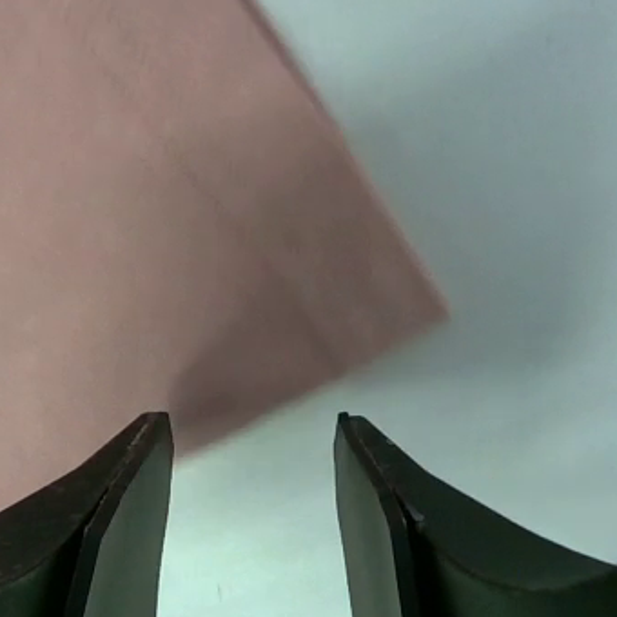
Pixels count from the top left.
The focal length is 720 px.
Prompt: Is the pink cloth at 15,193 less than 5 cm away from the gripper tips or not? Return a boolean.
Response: False

